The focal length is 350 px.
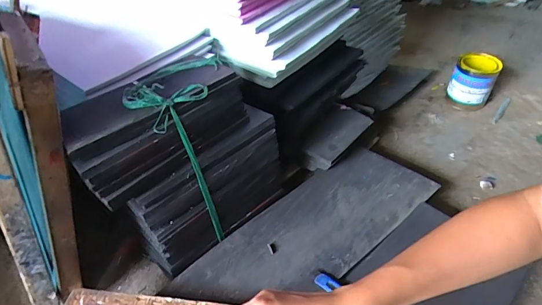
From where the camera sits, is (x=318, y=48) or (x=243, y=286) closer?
(x=243, y=286)

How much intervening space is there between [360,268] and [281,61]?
1.350 ft

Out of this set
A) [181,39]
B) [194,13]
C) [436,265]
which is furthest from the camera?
[181,39]

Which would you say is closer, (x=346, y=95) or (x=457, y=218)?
(x=457, y=218)

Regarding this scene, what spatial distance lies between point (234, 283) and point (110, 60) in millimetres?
640

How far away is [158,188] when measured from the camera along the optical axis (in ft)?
1.801

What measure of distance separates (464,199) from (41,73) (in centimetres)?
81.1

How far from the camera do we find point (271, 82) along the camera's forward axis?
0.738 meters

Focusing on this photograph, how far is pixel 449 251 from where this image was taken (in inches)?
12.14

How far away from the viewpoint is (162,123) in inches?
21.30

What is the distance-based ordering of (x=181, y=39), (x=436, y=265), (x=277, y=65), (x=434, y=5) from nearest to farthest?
(x=436, y=265) < (x=277, y=65) < (x=181, y=39) < (x=434, y=5)

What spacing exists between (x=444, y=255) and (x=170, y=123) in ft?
1.381

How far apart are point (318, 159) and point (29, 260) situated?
551 millimetres

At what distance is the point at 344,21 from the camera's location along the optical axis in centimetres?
83.7

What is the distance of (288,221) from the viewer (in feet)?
2.235

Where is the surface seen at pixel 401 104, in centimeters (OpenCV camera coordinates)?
(39.1, -14.3, 104.7)

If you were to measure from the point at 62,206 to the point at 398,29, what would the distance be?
3.545ft

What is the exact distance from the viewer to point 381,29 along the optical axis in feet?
3.491

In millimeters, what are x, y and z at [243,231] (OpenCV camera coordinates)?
(-52, 149, 661)

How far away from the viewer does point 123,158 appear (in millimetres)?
511

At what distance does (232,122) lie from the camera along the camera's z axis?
61.1cm

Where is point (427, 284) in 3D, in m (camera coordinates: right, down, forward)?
(0.135, 0.114, 0.303)

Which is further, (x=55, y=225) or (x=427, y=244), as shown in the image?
(x=55, y=225)
